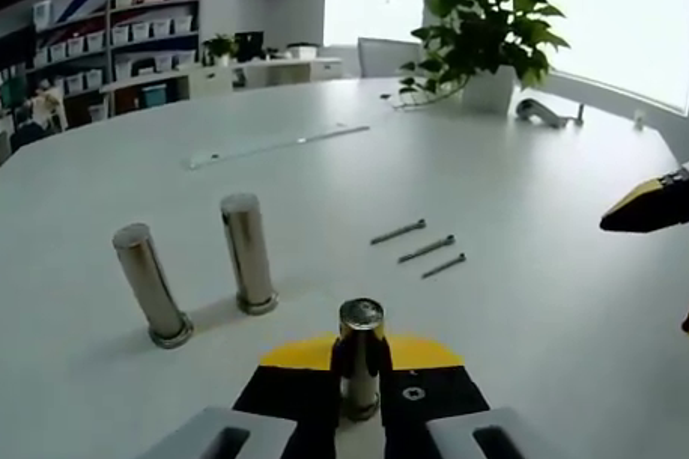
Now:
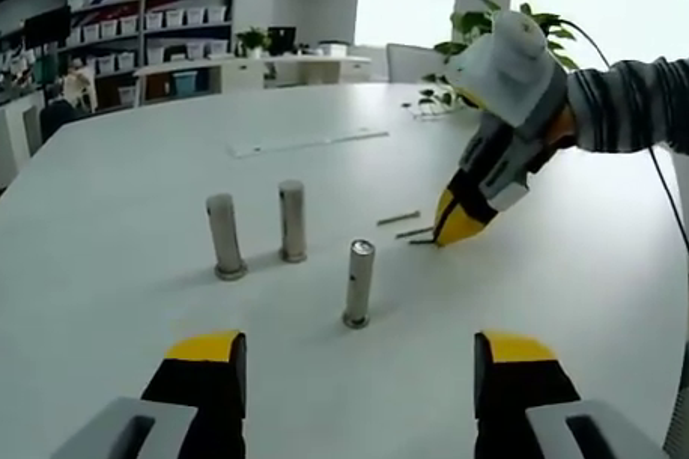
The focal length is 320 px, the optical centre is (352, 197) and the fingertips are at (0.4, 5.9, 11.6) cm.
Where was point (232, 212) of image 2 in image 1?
[152, 251]
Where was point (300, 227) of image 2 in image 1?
[257, 262]
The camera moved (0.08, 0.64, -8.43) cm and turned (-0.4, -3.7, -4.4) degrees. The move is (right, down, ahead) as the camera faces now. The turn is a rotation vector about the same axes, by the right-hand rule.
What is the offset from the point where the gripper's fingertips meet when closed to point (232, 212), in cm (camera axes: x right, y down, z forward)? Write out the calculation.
In image 1: (152, 251)
Lens distortion: too large to triangulate
Depth ≈ 21.6 cm
Right of the camera ≈ -8.5 cm
Down from the camera ≈ 1.1 cm
Offset = (right, down, depth) - fingertips = (-8.5, 1.1, 21.6) - (0.4, 5.9, 11.6) = (-8.9, -4.8, 10.0) cm
If I closed now, would that point be between the fingertips? no
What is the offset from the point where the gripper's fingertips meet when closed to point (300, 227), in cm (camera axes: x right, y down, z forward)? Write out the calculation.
In image 1: (257, 262)
Lens distortion: small
Without the rotation = (257, 262) rotated by (0.4, 3.7, 4.4) degrees = (275, 252)
Parallax in x = 275 - 300 = -25 px
Pixels from centre = 275 - 352 = -77 px
Depth = (focal length * move right - pixels from centre * move ahead) / parallax = (320 * 0.08 - (-77) * (-8.43)) / (-25) = (25.6 - 649.11) / (-25) = -623.51 / (-25) = 24.9 cm
Right of the camera = (x - centre x) * depth / focal length = (300 - 352) * 24.9 / 320 = -4.0 cm
Down from the camera = (y - centre y) * depth / focal length = (227 - 197) * 24.9 / 320 = 2.3 cm
Offset = (right, down, depth) - fingertips = (-4.0, 2.3, 24.9) - (0.4, 5.9, 11.6) = (-4.4, -3.6, 13.3) cm
If I closed now, would that point be between the fingertips? no
